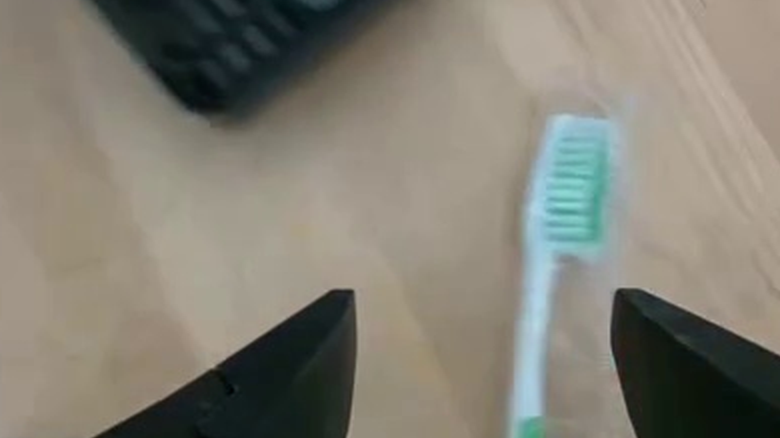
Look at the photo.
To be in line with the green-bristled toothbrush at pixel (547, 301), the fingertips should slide 1.8 centimeters to the right.
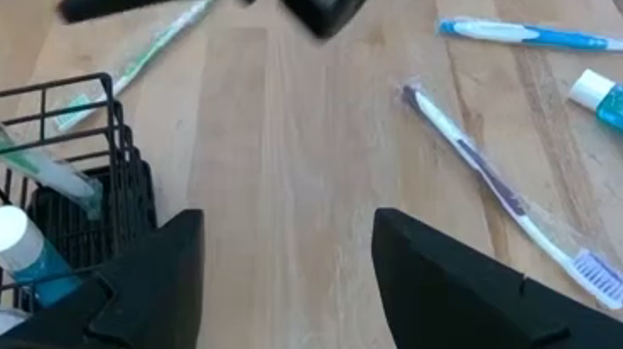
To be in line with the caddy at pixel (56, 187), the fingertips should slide 11.5 centimeters to the left.
